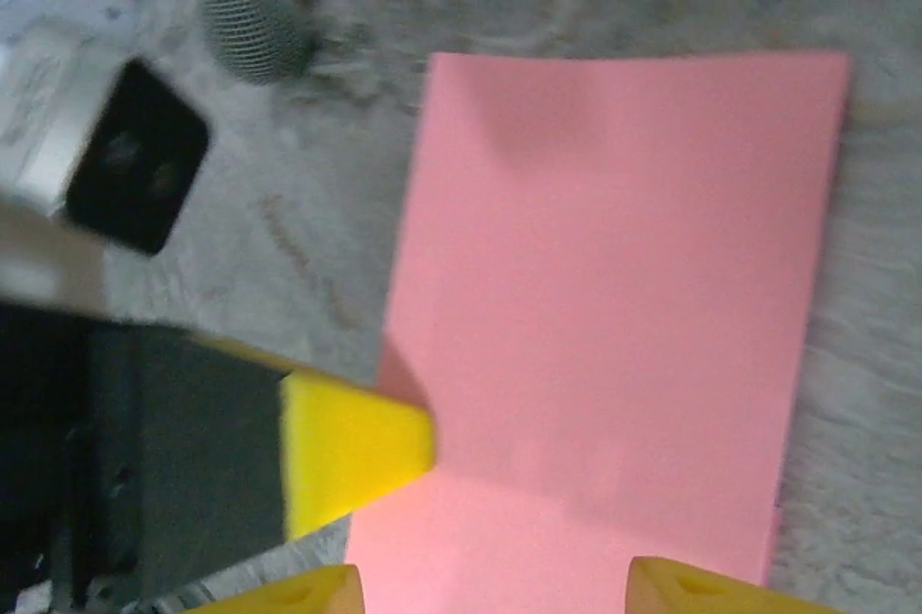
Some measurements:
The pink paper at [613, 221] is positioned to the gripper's right.
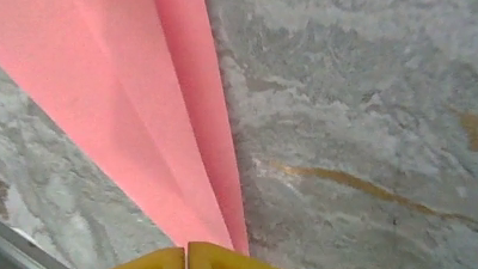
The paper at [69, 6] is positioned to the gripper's left.
